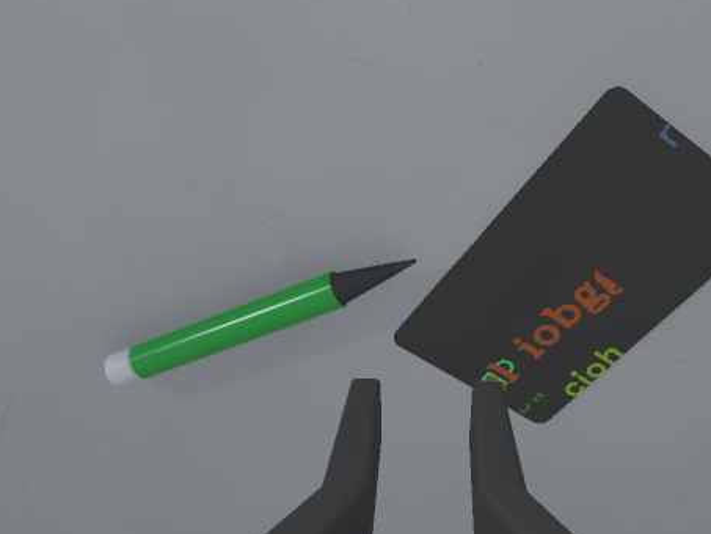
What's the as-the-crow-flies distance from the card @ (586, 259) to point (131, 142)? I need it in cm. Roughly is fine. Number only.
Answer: 11
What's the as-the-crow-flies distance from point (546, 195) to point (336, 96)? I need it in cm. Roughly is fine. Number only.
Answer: 5
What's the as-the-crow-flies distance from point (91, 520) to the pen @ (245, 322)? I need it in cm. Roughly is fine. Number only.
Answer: 11
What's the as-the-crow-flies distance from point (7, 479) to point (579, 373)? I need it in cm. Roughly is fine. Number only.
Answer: 18
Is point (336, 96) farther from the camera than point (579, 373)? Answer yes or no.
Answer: No.
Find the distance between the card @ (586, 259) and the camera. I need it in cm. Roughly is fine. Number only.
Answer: 18
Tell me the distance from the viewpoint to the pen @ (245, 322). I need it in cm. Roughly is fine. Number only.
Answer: 19
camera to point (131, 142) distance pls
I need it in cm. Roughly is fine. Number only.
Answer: 18
